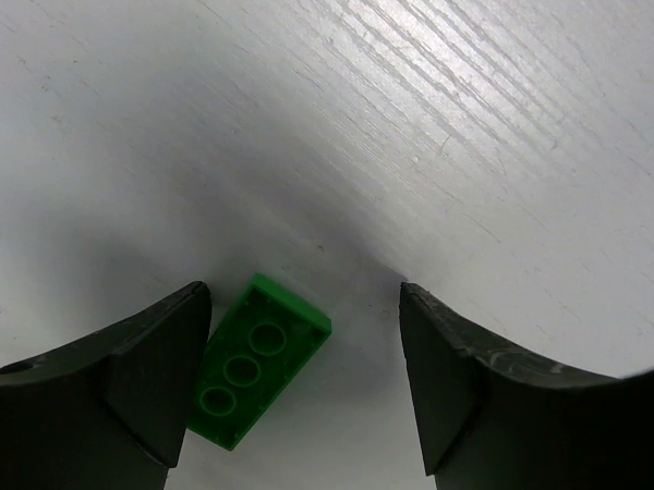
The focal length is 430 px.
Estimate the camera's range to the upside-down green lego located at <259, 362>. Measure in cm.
14.8 centimeters
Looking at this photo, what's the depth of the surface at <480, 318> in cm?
15.5 centimeters
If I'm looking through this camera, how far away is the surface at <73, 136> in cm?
12.9 centimeters
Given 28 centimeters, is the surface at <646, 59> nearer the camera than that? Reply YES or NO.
YES
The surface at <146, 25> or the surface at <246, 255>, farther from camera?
the surface at <246, 255>
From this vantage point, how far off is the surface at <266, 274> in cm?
14.7 centimeters
